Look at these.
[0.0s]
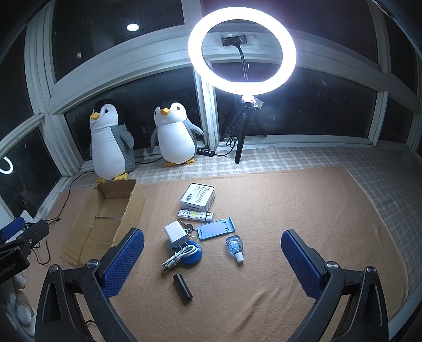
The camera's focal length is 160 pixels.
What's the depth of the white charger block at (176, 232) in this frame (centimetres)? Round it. roughly 30 centimetres
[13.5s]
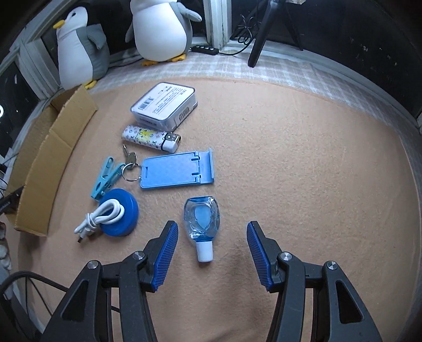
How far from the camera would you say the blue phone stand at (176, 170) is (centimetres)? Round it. roughly 16 centimetres
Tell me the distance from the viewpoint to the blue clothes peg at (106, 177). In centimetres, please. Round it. roughly 16 centimetres
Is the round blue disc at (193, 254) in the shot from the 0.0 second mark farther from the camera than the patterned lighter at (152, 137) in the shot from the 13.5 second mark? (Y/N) Y
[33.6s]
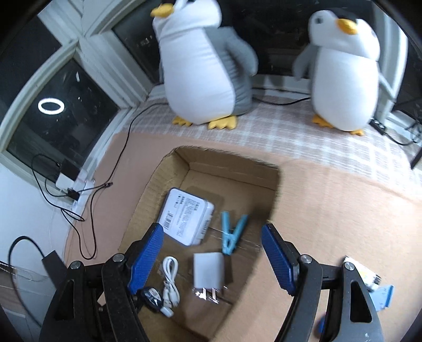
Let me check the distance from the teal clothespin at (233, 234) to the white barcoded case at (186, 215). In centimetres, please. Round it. roughly 7 centimetres
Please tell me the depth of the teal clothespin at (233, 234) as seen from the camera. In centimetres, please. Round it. roughly 19 centimetres
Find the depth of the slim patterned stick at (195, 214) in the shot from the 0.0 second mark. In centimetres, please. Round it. roughly 37 centimetres
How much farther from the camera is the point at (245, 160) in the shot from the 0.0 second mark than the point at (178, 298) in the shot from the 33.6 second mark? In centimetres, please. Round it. 35 centimetres
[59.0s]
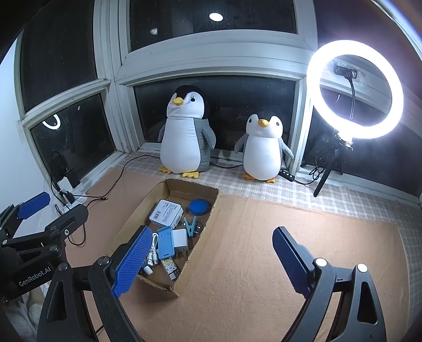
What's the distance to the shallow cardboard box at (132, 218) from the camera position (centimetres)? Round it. roughly 34 centimetres
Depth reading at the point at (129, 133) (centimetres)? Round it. roughly 67 centimetres
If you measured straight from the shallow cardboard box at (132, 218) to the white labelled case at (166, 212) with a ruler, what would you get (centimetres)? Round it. roughly 9 centimetres
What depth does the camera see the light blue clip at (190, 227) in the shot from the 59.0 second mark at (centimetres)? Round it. roughly 36 centimetres
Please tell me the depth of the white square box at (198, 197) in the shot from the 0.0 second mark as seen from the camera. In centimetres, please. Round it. roughly 39 centimetres
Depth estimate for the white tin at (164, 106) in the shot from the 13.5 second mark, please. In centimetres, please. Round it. roughly 17 centimetres
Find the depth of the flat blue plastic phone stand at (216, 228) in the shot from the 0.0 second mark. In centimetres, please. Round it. roughly 34 centimetres
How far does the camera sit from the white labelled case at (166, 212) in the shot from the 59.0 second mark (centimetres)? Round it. roughly 38 centimetres
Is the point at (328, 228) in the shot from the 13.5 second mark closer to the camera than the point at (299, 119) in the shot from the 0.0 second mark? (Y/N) Y
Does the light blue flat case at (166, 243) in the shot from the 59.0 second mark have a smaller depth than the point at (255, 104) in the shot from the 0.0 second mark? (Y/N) Y
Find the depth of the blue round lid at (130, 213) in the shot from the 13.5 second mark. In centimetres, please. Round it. roughly 14 centimetres
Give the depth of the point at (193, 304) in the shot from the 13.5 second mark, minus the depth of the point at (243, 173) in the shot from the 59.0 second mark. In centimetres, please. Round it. -43 centimetres
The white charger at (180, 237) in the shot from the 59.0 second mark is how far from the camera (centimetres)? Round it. roughly 34 centimetres
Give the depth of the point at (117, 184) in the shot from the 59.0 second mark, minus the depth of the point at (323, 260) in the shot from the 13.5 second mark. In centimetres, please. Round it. 42 centimetres
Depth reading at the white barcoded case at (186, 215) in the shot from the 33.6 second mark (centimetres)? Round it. roughly 21 centimetres
